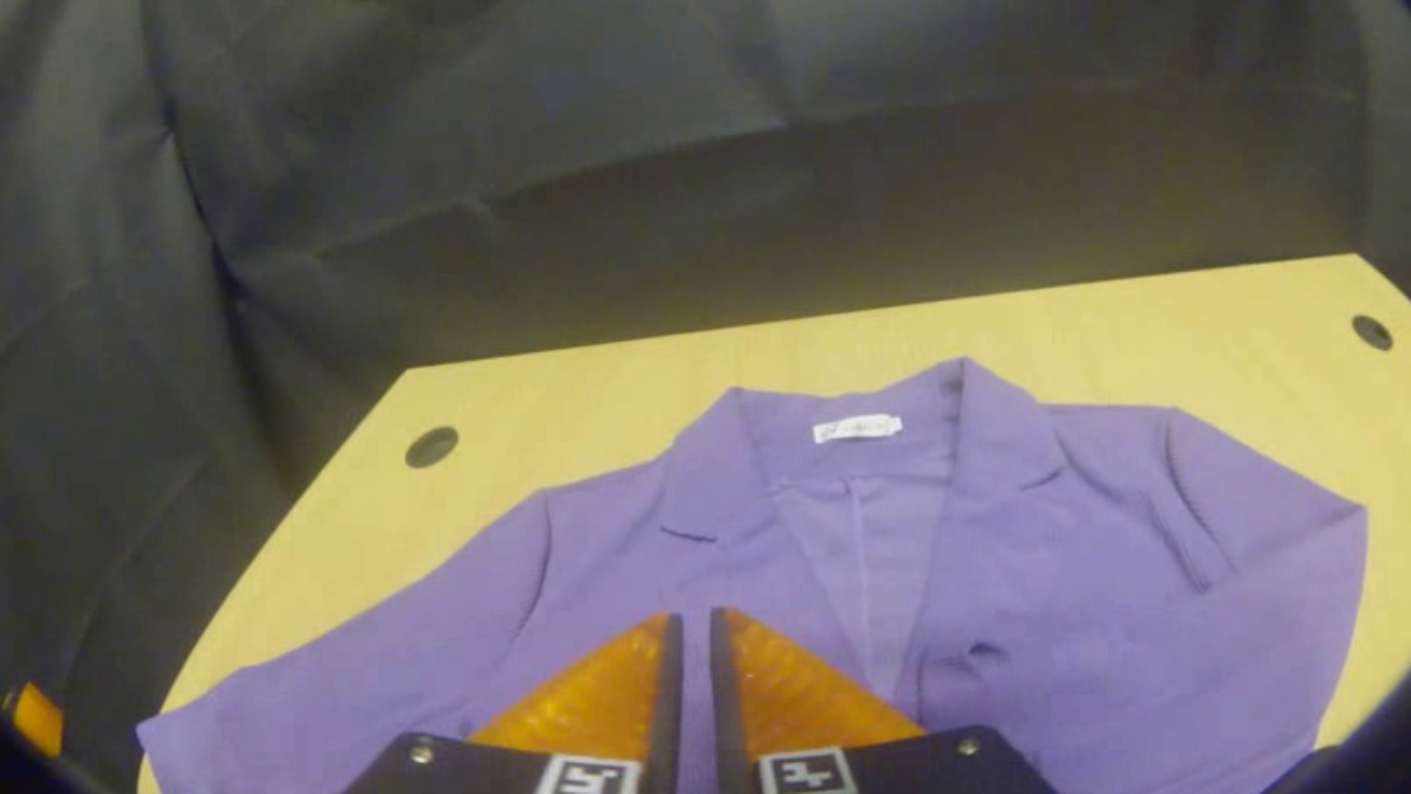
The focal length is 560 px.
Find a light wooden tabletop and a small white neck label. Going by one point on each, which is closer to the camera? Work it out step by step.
Light wooden tabletop: at (1143, 361), depth ≈ 29.7 cm
Small white neck label: at (857, 428), depth ≈ 33.3 cm
Compare the depths: 29.7 < 33.3
Answer: light wooden tabletop
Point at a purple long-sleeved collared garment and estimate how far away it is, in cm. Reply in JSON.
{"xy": [1054, 591], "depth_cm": 19.8}
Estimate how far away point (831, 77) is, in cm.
34.0
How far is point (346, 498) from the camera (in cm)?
41.4
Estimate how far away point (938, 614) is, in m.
0.211
